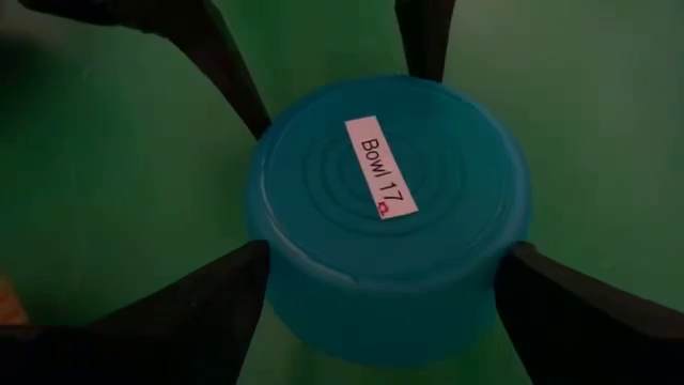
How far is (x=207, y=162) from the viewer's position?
6.91 inches

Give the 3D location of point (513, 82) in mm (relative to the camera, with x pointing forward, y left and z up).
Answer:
(188, -93, 61)

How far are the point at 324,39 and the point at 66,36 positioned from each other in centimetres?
18.9

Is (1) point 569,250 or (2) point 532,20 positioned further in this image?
(2) point 532,20

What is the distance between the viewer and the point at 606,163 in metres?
0.16

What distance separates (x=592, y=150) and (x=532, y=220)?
5.2 cm

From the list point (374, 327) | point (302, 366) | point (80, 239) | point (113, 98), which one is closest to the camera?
point (374, 327)

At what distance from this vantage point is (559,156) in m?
0.16

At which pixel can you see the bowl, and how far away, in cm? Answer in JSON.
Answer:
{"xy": [386, 214], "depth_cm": 10.1}

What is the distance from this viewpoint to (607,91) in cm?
18.0

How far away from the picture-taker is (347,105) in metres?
0.12

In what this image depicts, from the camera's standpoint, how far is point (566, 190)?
151mm

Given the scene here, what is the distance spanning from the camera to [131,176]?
174 mm

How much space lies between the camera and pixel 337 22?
9.08 inches

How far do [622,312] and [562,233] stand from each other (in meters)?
0.09

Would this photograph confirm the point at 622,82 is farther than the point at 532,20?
No

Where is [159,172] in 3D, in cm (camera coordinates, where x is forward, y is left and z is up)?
(17.4, 9.2, 1.1)

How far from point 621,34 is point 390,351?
0.23 meters
